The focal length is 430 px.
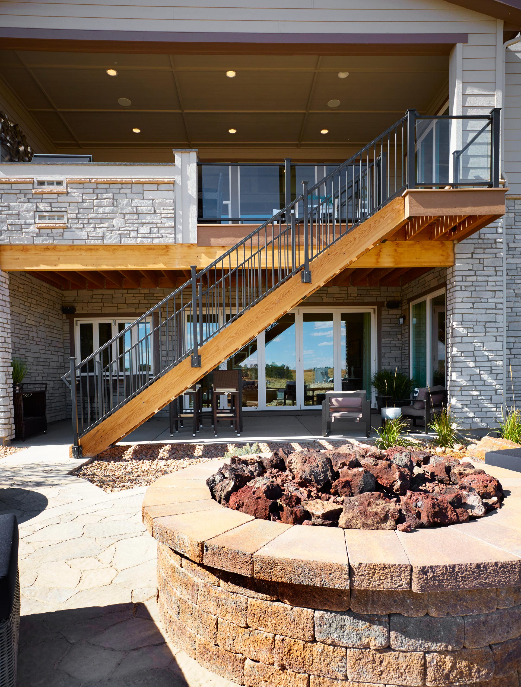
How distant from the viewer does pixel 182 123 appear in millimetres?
8617

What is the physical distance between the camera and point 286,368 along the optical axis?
9531mm

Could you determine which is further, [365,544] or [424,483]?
[424,483]

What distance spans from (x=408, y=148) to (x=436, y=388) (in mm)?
3680

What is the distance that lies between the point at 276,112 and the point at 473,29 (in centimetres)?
343

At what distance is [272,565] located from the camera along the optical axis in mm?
1529

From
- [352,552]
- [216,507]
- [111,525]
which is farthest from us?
[111,525]

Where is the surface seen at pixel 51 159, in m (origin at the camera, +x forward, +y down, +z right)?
(7.12, -3.07, -3.47)

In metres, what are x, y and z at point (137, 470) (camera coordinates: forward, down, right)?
(4.98, 1.48, -1.43)

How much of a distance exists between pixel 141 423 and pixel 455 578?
4776mm

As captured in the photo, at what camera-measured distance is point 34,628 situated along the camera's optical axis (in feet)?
6.98

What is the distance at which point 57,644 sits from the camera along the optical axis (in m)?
2.01

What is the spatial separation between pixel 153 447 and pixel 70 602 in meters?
3.75

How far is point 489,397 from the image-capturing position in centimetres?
639

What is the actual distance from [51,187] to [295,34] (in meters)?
4.32

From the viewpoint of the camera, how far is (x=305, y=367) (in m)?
9.54

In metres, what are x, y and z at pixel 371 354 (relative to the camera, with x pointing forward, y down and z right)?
(9.66, 0.25, 2.50)

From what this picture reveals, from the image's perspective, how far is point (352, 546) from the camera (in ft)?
5.27

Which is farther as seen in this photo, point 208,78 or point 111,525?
point 208,78

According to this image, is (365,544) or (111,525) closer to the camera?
(365,544)

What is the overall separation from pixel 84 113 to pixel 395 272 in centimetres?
670

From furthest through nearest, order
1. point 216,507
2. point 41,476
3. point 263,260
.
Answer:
point 263,260, point 41,476, point 216,507

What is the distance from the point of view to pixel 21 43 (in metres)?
6.27
